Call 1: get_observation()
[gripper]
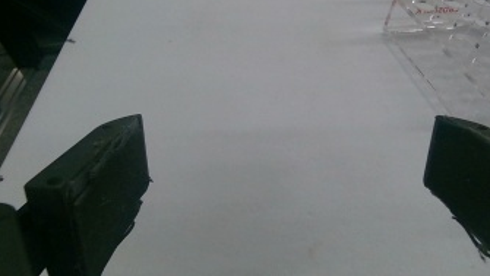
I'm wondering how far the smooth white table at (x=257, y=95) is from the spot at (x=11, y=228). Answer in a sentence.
The segment joining the spot at (x=11, y=228) and the smooth white table at (x=257, y=95) has a length of 6.4 inches.
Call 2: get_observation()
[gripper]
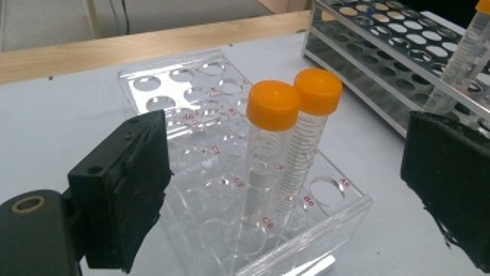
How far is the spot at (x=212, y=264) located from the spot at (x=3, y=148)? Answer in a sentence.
The estimated distance from the spot at (x=3, y=148) to the spot at (x=212, y=264) is 8.3 inches.
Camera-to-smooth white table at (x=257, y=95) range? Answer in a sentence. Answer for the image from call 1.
The distance from the camera to the smooth white table at (x=257, y=95) comes out to 8.1 inches.
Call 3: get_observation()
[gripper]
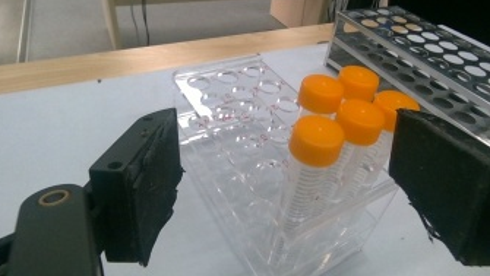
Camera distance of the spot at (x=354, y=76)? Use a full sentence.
The distance from the camera to the spot at (x=354, y=76) comes out to 6.3 inches.
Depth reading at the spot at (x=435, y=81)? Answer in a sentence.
The distance between the lens and the spot at (x=435, y=81) is 11.7 inches.
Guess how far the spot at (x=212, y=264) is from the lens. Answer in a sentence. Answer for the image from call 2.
The distance between the lens and the spot at (x=212, y=264) is 5.3 inches.
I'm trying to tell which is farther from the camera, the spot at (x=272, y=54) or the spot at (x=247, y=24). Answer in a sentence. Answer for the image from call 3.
Given the spot at (x=272, y=54) and the spot at (x=247, y=24), the farther one from the lens is the spot at (x=247, y=24).
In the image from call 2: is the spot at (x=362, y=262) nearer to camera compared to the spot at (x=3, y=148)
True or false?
true
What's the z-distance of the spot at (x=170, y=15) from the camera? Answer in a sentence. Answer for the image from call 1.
The z-distance from the camera to the spot at (x=170, y=15) is 10.6 inches.
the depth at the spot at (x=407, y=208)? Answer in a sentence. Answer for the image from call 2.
Along the camera's viewing axis, the spot at (x=407, y=208) is 9.5 inches out.
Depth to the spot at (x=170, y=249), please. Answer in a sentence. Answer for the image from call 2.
The z-distance from the camera to the spot at (x=170, y=249) is 8.0 inches.
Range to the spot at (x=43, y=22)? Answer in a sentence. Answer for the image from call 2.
In camera coordinates, the spot at (x=43, y=22) has a depth of 72.7 inches.
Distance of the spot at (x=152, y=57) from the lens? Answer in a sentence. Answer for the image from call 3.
Along the camera's viewing axis, the spot at (x=152, y=57) is 17.1 inches out.
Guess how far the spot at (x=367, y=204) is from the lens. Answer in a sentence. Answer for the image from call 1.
The spot at (x=367, y=204) lies at roughly 6.2 inches from the camera.
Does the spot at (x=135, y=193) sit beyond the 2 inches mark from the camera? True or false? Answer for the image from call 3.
true
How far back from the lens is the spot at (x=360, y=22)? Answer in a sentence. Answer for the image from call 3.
Relative to the camera, the spot at (x=360, y=22) sits at a depth of 13.7 inches.
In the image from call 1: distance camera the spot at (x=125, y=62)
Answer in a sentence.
The spot at (x=125, y=62) has a depth from the camera of 9.0 inches.
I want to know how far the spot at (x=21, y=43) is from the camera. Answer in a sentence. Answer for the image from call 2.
The photo places the spot at (x=21, y=43) at a depth of 65.4 inches.
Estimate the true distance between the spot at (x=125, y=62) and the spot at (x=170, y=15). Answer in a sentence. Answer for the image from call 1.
The straight-line distance between the spot at (x=125, y=62) and the spot at (x=170, y=15) is 2.7 inches.
